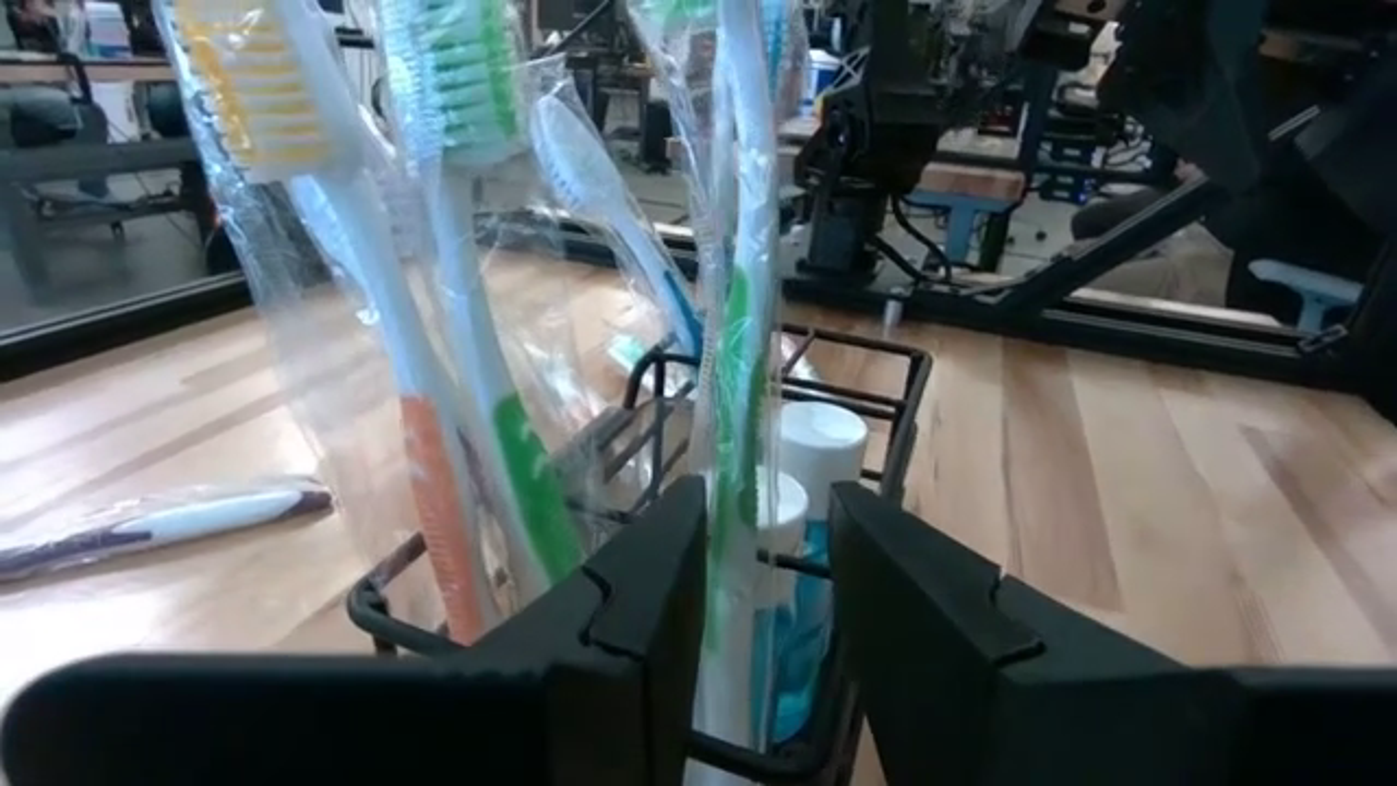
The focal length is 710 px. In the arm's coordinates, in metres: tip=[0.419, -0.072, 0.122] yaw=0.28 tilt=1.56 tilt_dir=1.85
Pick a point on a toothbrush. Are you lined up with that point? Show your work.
Toothbrush: at (265, 66)
Spot straight below the gripper: (746, 627)
Offset right in the image ≈ -0.078 m
Offset up in the image ≈ 0.008 m
Image right, in the arm's axes = (cos(yaw), sin(yaw)) = (cos(0.28), sin(0.28)) = (0.961, 0.276)
Image up, in the arm's axes = (-sin(yaw), cos(yaw)) = (-0.276, 0.961)
Move = offset right × image right + offset up × image up = -0.078 × (0.961, 0.276) + 0.008 × (-0.276, 0.961) = (-0.077, -0.014) m
Target = tip + move = (0.419, -0.072) + (-0.077, -0.014) = (0.342, -0.086) m
Distance to move = √((-0.077)² + (-0.014)²) = 0.078 m
Lined up (within 0.02 m)? 0.078 ≥ 0.02, so no
